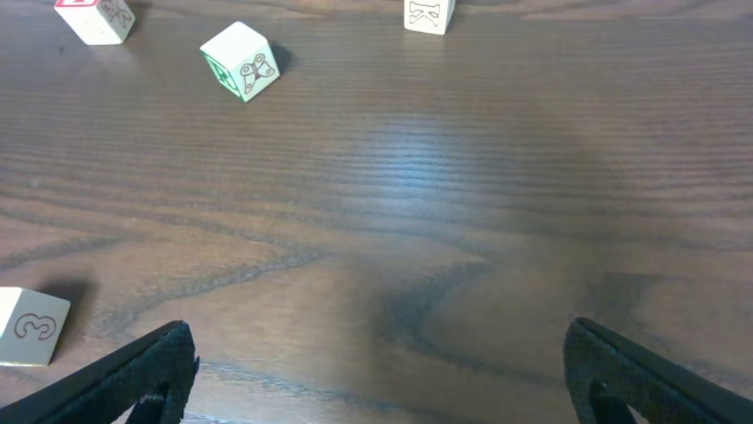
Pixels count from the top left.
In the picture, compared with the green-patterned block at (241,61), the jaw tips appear lower.
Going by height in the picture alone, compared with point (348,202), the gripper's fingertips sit lower.
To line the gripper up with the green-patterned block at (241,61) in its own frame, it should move 7.7 centimetres left and 5.8 centimetres up.
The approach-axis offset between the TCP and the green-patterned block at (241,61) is 16.4 centimetres.
